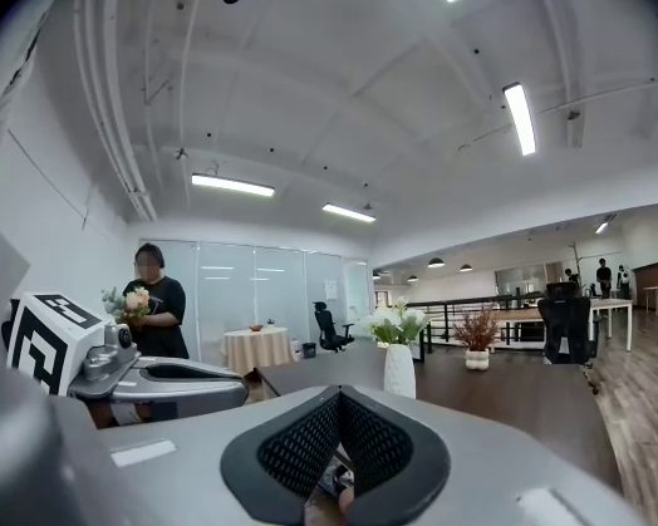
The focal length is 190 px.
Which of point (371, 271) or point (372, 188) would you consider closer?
point (372, 188)

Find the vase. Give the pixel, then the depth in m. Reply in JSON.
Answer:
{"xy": [398, 370], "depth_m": 0.346}

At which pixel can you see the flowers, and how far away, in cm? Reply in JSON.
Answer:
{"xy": [396, 324], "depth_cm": 38.6}

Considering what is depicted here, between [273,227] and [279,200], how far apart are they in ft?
2.24

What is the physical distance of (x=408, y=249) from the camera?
14.110 ft

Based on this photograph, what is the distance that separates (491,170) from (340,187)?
2965 millimetres

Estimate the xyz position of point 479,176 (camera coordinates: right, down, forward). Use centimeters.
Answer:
(286.5, -179.9, 300.0)

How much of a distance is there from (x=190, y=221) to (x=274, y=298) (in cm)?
217.6

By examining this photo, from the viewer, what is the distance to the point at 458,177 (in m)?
3.35

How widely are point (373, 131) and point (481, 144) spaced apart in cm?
188.8

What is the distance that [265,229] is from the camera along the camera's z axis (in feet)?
12.90

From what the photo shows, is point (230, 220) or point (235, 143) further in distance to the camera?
point (230, 220)

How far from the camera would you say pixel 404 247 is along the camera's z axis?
14.425ft

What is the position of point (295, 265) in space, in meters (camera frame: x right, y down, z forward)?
(-0.717, 0.049, 4.085)

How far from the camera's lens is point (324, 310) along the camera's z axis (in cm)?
310.2

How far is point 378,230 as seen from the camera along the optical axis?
5.20 m

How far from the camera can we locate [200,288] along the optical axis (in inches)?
118.34

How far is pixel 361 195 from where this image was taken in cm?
406.2

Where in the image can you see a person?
[152, 303]

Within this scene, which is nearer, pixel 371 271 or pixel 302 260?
pixel 302 260
